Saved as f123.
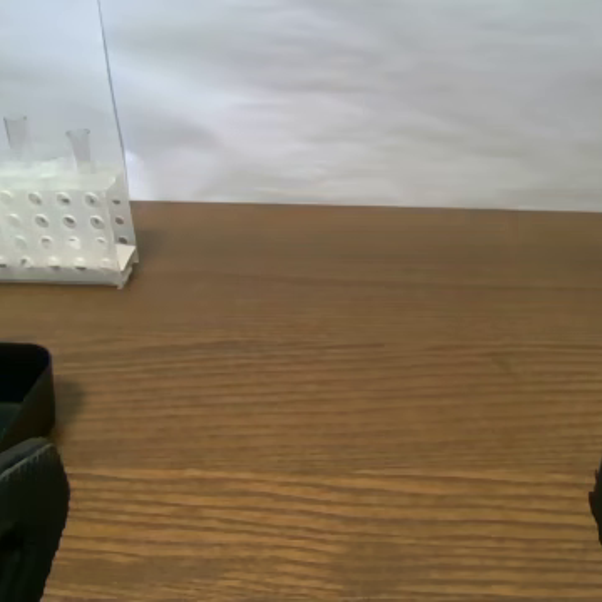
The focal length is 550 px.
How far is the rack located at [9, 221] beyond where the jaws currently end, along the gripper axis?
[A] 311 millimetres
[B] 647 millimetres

A

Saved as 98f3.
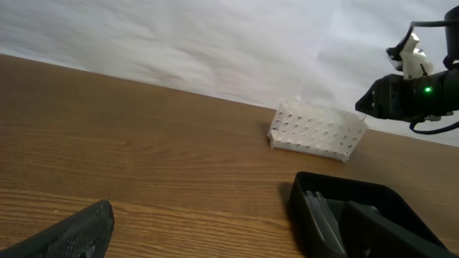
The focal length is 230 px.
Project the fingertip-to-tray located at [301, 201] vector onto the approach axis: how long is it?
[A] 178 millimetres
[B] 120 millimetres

A

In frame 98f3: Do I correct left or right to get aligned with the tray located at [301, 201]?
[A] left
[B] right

B

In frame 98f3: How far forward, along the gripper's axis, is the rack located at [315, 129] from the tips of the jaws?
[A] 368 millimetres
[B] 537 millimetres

A

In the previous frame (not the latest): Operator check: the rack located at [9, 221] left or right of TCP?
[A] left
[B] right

A

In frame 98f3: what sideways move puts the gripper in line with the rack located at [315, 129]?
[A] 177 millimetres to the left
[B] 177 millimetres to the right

B

